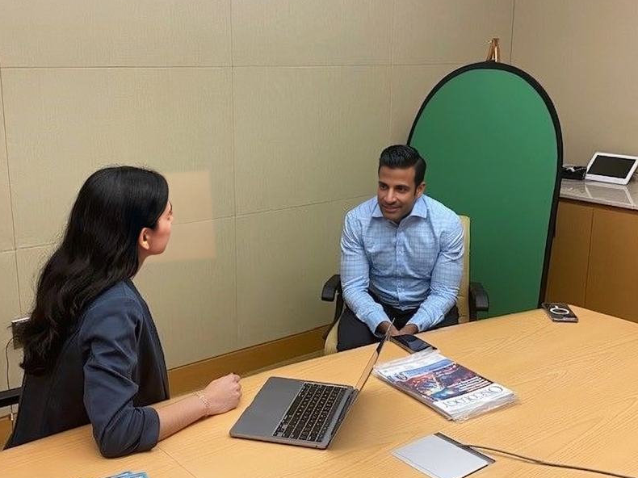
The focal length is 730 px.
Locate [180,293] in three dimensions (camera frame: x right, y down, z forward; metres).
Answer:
(-0.61, 0.24, 3.20)

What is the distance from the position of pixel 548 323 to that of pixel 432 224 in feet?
2.36

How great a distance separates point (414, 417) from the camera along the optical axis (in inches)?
66.5

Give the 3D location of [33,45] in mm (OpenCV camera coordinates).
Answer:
(-1024, -694, 2606)

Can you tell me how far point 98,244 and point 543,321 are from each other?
1.42 m

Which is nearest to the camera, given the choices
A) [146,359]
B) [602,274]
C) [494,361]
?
[146,359]

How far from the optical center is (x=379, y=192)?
2851 millimetres

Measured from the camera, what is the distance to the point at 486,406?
173 centimetres

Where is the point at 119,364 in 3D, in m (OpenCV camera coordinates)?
(-0.41, 0.26, 1.51)

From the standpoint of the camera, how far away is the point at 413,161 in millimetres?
2797

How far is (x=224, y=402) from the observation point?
1679 mm

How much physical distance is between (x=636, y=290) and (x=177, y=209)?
6.76 feet

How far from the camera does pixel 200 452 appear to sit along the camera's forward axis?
59.5 inches

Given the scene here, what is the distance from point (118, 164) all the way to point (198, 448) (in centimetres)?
164

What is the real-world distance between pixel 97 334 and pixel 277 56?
2.04 metres

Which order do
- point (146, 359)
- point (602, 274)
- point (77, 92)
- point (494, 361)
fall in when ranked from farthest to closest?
point (602, 274)
point (77, 92)
point (494, 361)
point (146, 359)

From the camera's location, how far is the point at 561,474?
57.8 inches

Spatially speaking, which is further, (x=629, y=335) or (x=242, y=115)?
(x=242, y=115)

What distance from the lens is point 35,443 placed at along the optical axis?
1538 mm

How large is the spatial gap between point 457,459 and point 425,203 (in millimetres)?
1546

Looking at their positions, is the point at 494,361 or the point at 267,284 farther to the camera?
the point at 267,284

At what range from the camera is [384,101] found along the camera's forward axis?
371 cm

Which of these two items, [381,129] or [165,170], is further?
[381,129]
